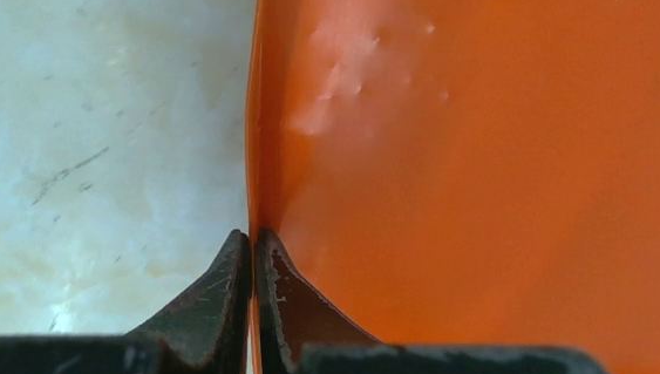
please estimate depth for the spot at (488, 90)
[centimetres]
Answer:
16.0 cm.
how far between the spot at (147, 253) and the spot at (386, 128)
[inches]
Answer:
3.6 in.
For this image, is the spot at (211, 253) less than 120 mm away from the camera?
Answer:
No.
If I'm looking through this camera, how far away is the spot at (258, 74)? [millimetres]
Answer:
145 mm.
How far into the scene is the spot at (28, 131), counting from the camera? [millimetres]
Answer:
142 mm.
